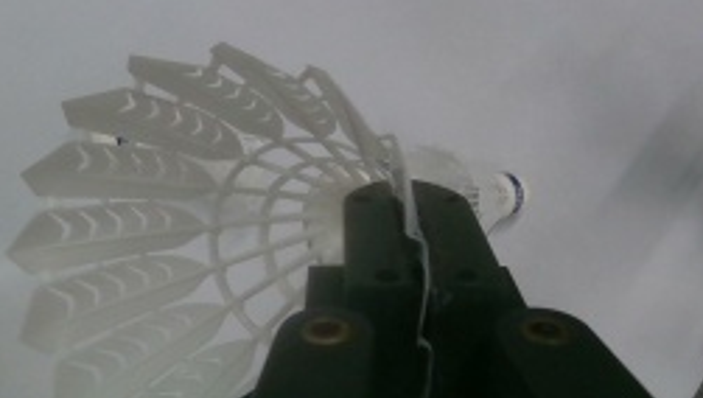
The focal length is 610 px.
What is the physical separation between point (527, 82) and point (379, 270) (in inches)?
13.72

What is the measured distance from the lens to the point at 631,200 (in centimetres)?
39.5

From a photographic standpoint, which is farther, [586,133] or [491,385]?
[586,133]

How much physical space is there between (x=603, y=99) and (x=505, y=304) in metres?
0.383

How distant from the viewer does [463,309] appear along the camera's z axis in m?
0.078

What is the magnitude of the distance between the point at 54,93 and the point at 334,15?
6.58 inches

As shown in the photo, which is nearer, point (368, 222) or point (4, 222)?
point (368, 222)

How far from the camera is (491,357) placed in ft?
0.242

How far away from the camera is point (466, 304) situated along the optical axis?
7.8cm

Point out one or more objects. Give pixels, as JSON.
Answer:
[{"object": "shuttlecock", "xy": [169, 225]}]

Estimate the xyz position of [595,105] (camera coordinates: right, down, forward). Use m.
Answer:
(0.166, -0.064, 0.416)

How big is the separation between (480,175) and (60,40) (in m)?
0.241

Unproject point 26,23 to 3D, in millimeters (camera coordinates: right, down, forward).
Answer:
(-165, -89, 304)

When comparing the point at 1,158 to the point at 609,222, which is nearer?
the point at 1,158

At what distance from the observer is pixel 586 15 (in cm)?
44.7

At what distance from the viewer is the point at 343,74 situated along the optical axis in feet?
1.174

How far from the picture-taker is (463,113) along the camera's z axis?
0.376 m

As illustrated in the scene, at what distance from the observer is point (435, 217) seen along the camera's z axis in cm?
10.7
